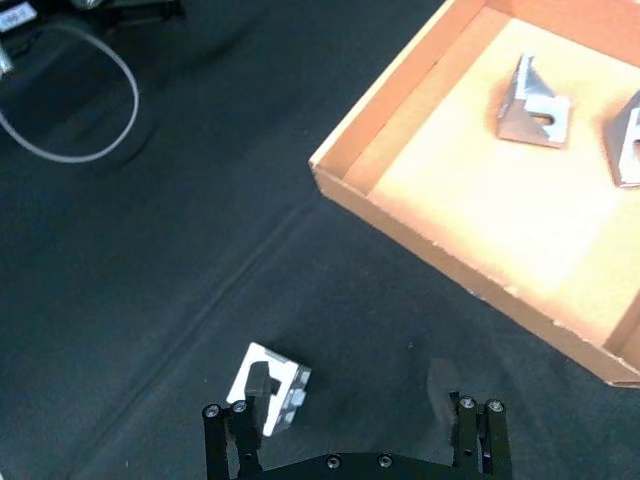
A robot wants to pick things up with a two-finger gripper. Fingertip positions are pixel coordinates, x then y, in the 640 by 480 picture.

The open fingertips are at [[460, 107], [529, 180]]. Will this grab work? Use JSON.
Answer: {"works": false, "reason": "slips"}

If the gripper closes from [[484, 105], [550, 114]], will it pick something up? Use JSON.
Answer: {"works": true}

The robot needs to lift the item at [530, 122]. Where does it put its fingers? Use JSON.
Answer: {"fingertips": [[524, 165], [545, 64]]}

